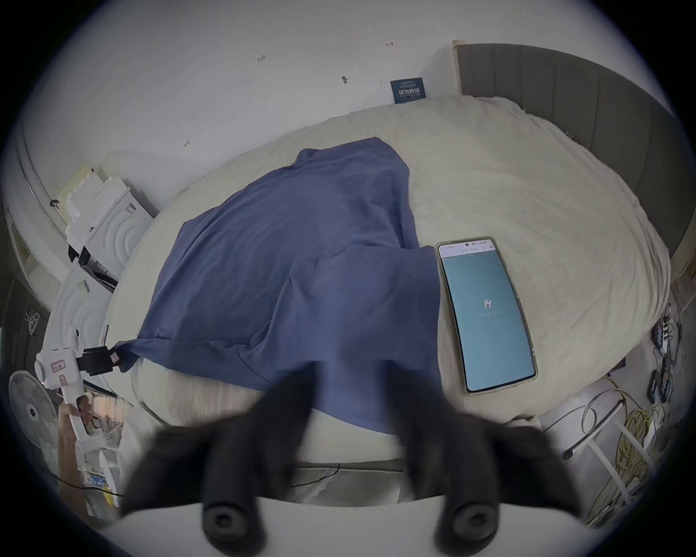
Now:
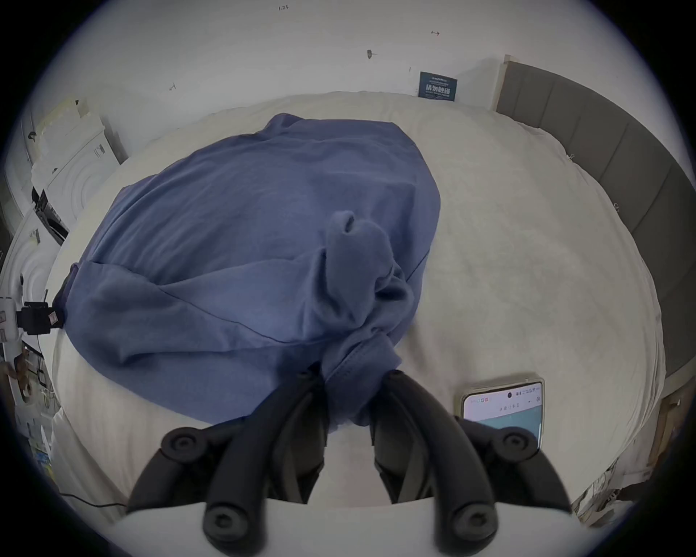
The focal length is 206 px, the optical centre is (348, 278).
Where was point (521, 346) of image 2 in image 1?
[470, 226]
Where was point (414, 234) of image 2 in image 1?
[397, 192]
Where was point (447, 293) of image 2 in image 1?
[419, 212]
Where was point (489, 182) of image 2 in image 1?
[444, 155]
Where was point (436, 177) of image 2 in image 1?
[408, 163]
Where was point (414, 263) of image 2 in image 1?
[399, 204]
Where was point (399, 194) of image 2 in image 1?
[386, 177]
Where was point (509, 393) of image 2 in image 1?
[468, 247]
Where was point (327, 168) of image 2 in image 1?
[345, 175]
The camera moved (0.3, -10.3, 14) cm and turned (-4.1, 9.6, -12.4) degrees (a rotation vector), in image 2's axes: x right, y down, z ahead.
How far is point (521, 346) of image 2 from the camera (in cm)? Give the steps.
Same point in image 1: (470, 226)
Lens distortion: too large to triangulate
Estimated depth ≈ 11.1 cm
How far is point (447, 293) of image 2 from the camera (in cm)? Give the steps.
Same point in image 1: (419, 212)
Lens distortion: too large to triangulate
Estimated depth ≈ 13.5 cm
